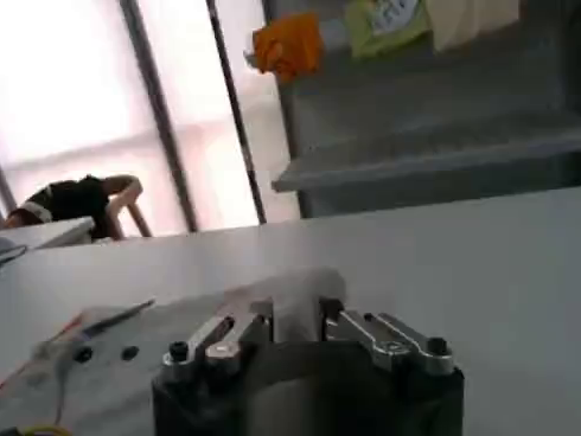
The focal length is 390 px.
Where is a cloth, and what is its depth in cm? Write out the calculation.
Pixel: (287, 42)
Edges: (255, 54), (322, 43)
Span in the image = √((322 − 255)² + (54 − 43)²) = 68 px
True span ≈ 18.3 cm
Depth = focal length × true span / span in the image = 390 × 18.3 / 68 = 105.0 cm
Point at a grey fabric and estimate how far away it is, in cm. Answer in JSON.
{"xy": [106, 385], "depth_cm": 32.0}
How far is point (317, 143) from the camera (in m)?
1.487
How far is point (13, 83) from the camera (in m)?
2.074
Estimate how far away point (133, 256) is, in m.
0.636
